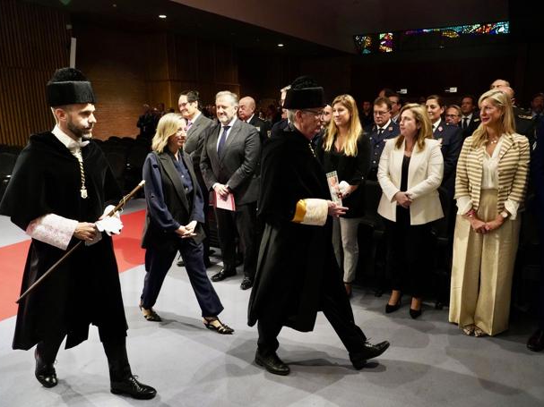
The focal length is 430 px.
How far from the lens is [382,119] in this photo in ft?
15.6

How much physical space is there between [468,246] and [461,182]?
48 centimetres

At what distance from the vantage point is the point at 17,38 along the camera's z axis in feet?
32.5

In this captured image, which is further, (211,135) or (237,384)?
(211,135)

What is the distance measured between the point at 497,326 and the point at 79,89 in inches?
125

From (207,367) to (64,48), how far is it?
35.2 ft

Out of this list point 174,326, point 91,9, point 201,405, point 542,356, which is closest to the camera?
point 201,405

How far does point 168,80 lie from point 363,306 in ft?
38.4

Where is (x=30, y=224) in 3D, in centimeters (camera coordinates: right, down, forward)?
(-122, 10, 221)

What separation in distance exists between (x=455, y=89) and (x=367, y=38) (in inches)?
156

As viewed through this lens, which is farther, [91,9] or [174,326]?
[91,9]

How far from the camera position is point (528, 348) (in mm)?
3008

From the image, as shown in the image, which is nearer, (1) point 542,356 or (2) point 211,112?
(1) point 542,356

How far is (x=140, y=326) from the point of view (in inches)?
135

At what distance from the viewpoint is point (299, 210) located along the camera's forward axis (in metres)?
2.46

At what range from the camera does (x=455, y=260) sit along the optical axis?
3305mm

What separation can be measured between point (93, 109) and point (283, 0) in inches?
479

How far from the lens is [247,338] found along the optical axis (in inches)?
127

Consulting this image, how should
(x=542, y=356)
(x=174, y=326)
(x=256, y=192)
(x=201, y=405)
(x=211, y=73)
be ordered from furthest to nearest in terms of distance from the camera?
1. (x=211, y=73)
2. (x=256, y=192)
3. (x=174, y=326)
4. (x=542, y=356)
5. (x=201, y=405)

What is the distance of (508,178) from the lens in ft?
9.92

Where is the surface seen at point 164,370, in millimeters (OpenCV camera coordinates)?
(-697, 1086, 2822)

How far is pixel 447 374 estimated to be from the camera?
2.71 metres

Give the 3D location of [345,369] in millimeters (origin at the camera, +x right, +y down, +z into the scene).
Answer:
(473, 1073, 2786)
